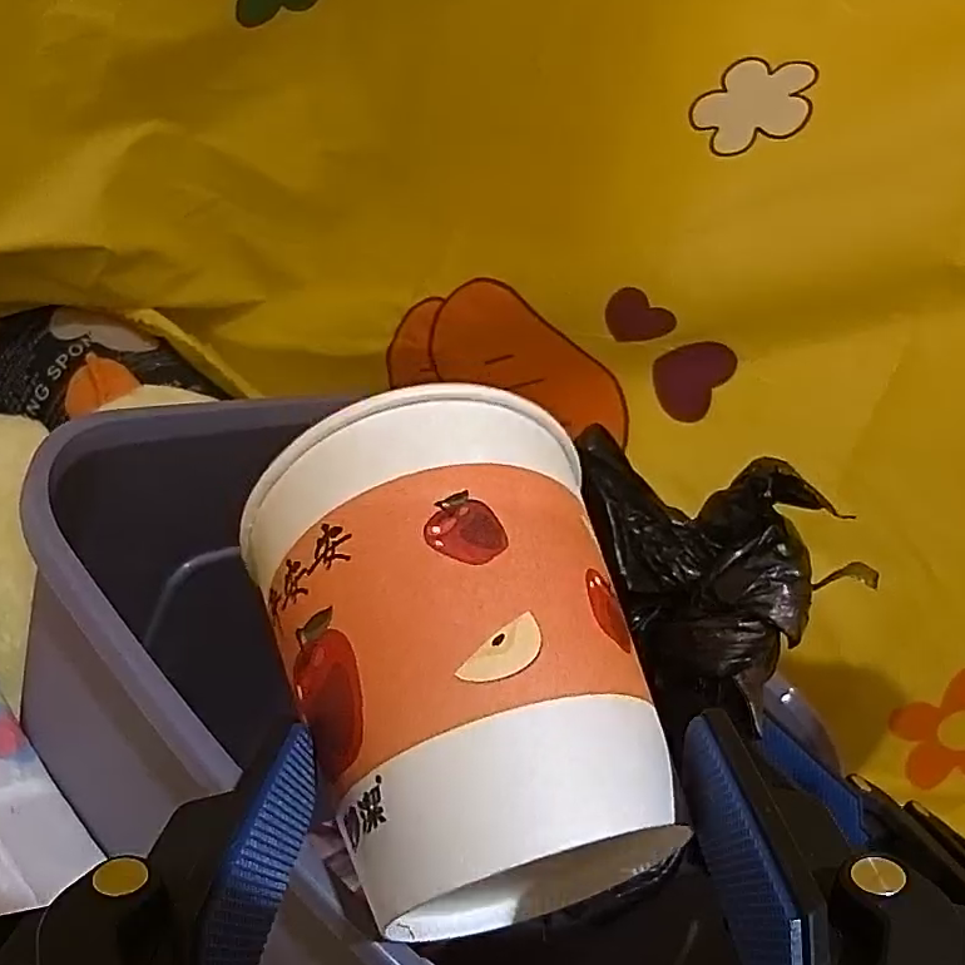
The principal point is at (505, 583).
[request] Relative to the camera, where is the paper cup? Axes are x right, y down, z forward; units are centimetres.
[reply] -0.5, 1.4, 10.1
